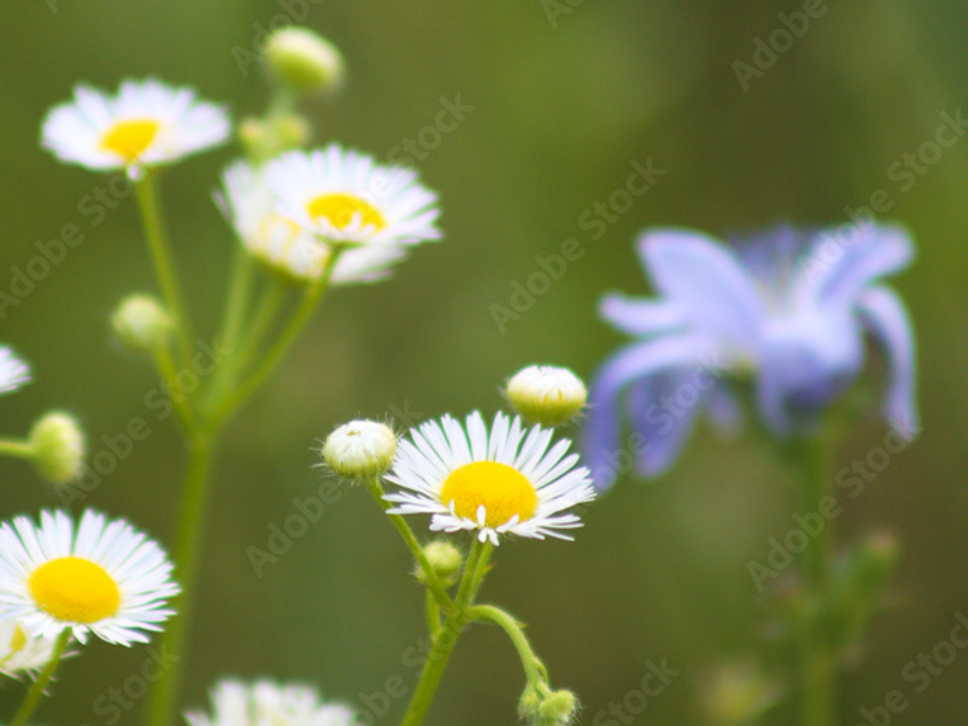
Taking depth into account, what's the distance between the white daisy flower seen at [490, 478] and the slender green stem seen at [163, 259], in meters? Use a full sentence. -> As the crow flies, the white daisy flower seen at [490, 478] to the slender green stem seen at [163, 259] is 0.04 m.
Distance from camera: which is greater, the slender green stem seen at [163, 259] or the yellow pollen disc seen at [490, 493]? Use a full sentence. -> Measured from the camera, the farther of the slender green stem seen at [163, 259] and the yellow pollen disc seen at [490, 493] is the slender green stem.
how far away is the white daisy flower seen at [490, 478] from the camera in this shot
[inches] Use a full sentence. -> The white daisy flower seen at [490, 478] appears at a camera distance of 7 in.
